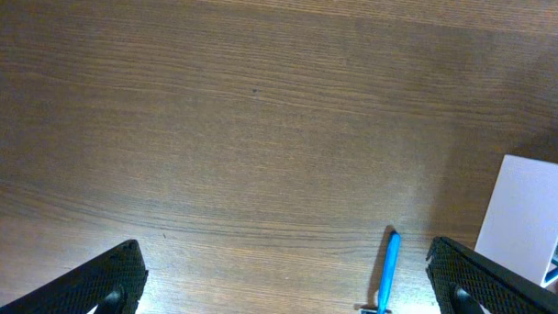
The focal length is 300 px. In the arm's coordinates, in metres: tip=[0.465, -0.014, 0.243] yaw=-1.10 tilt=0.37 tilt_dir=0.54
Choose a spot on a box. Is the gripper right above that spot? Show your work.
Box: at (537, 185)
Where the gripper would land: (295, 159)
Error right in the picture ≈ 0.230 m
Error up in the picture ≈ -0.014 m
Picture right, in the arm's axes = (cos(yaw), sin(yaw)) = (cos(-1.10), sin(-1.10)) = (0.454, -0.891)
Picture up, in the arm's axes = (-sin(yaw), cos(yaw)) = (0.891, 0.454)
Move = error right × picture right + error up × picture up = 0.230 × (0.454, -0.891) + (-0.014) × (0.891, 0.454) = (0.092, -0.211) m
Target = tip + move = (0.465, -0.014) + (0.092, -0.211) = (0.557, -0.225) m
Length of the move = √(0.092² + (-0.211)²) = 0.230 m
Lined up (within 0.02 m)? 0.230 ≥ 0.02, so no
